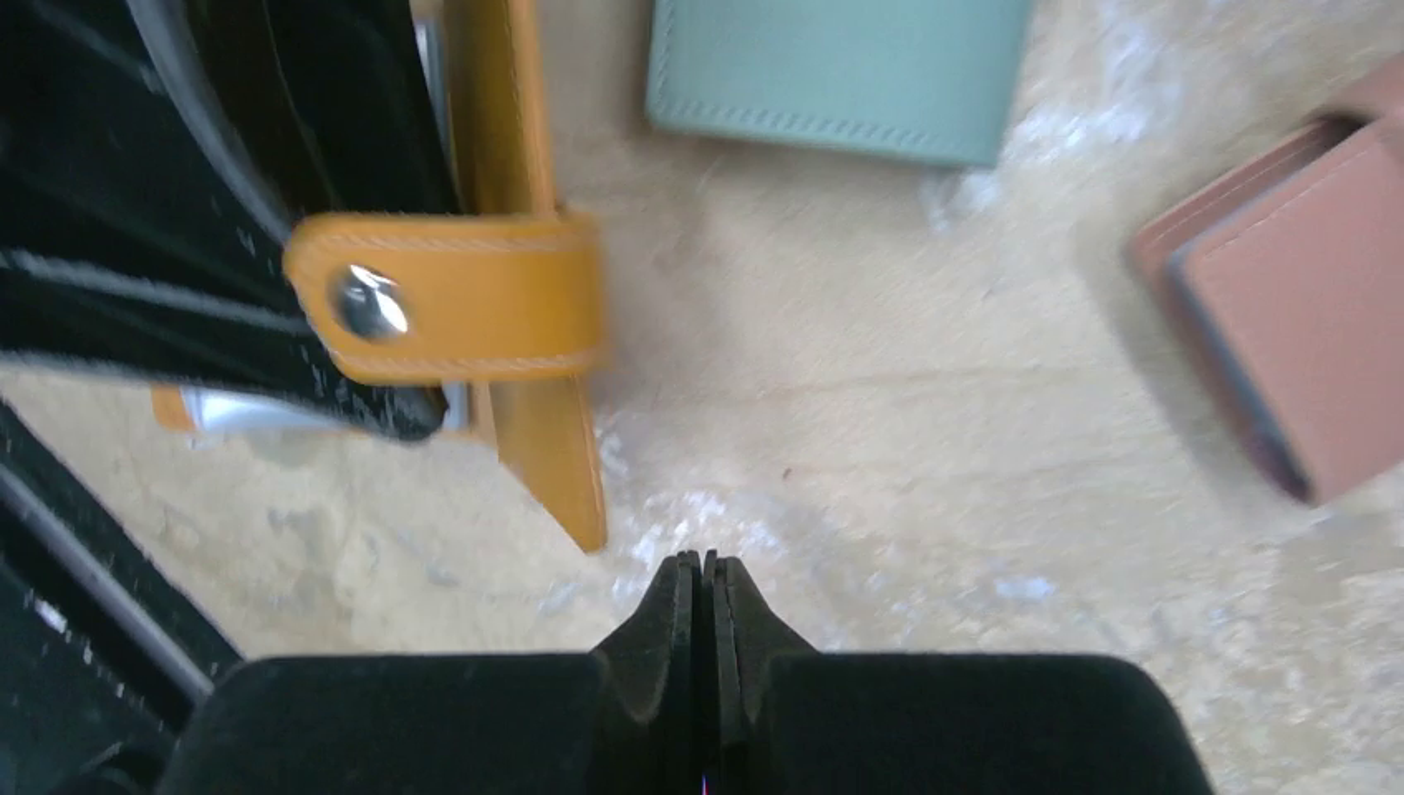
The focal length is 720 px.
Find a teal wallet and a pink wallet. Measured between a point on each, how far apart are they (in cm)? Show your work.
Teal wallet: at (879, 75), depth ≈ 13.6 cm
Pink wallet: at (1270, 260), depth ≈ 13.9 cm
Gap across the image ≈ 8.5 cm
Depth gap = 13.9 − 13.6 = 0.3 cm
Distance = √(gap across the image² + depth gap²) = √(8.5² + 0.3²) = 8.5 cm
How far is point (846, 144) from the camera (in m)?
0.140
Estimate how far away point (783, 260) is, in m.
0.173
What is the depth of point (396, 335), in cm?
9.2
